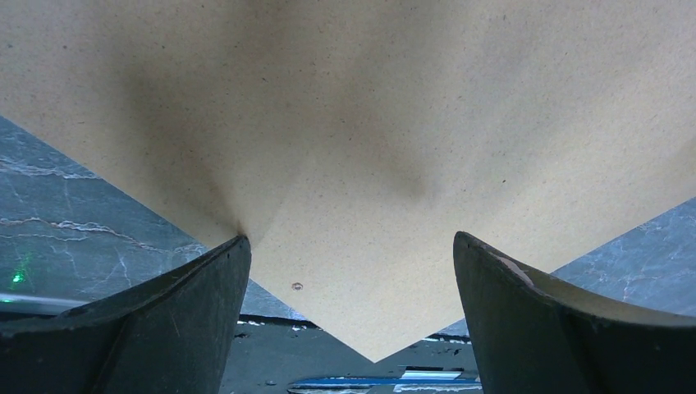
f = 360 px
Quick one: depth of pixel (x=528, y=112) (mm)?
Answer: The camera is 145 mm from pixel (x=528, y=112).
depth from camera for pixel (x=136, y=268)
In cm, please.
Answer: It's 14.8 cm away.
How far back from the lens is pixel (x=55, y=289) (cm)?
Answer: Estimated at 14.4 cm.
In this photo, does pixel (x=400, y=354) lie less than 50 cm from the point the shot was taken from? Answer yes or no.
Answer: yes
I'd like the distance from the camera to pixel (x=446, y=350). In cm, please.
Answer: The camera is 28.4 cm from pixel (x=446, y=350).
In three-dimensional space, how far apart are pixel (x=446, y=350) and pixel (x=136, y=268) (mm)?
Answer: approx 234 mm
